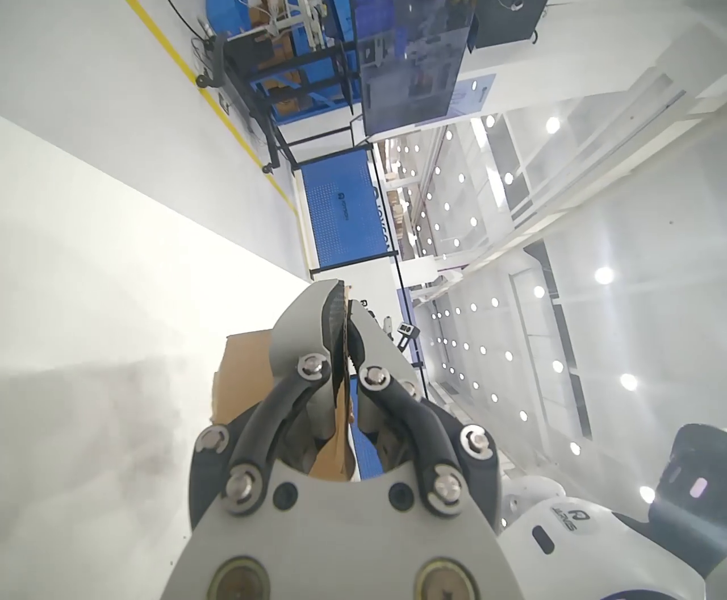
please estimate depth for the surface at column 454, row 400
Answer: 725.6 centimeters
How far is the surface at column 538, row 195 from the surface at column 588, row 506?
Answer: 501.7 centimeters
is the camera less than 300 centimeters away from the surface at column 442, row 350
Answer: No
